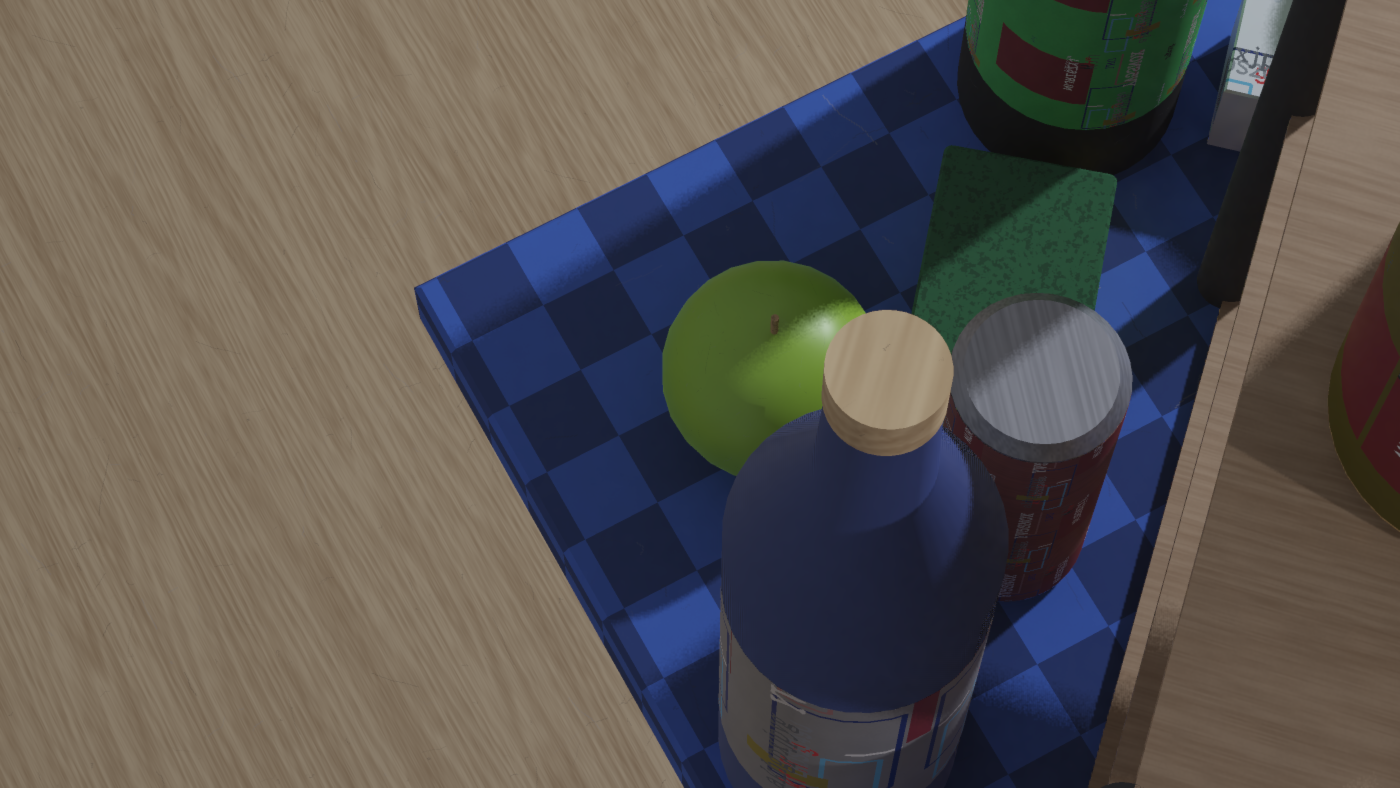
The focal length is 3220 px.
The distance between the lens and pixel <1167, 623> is 89 centimeters.
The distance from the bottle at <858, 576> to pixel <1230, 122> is 34 centimeters.
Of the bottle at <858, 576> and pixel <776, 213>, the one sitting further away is pixel <776, 213>.
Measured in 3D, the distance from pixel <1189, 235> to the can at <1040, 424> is 19 centimeters.
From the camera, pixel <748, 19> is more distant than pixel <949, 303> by 102 centimeters.
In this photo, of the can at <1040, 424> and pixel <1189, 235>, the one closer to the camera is the can at <1040, 424>.
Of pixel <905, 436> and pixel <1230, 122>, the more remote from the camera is pixel <1230, 122>.
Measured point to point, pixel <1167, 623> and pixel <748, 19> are 122 centimeters apart.
